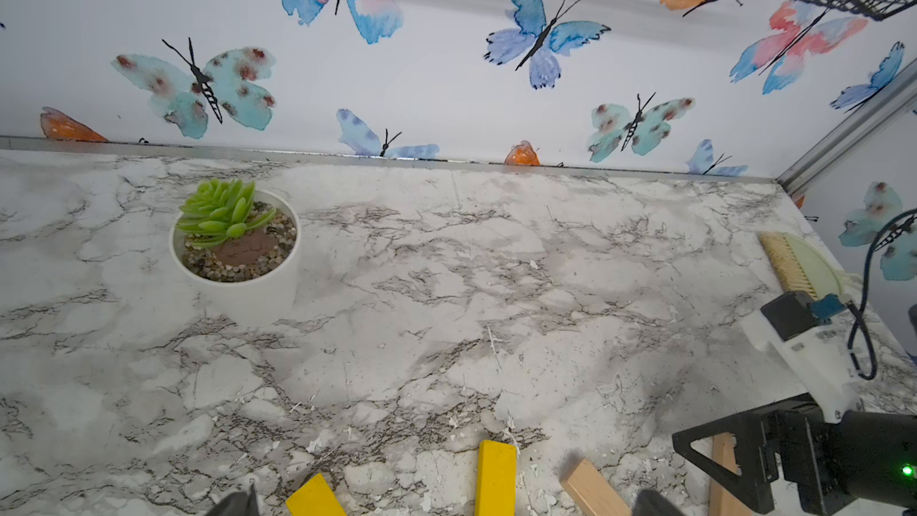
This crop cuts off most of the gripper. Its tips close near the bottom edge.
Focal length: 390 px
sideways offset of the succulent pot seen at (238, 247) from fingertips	Left: 15 centimetres
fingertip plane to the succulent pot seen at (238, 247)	21 centimetres
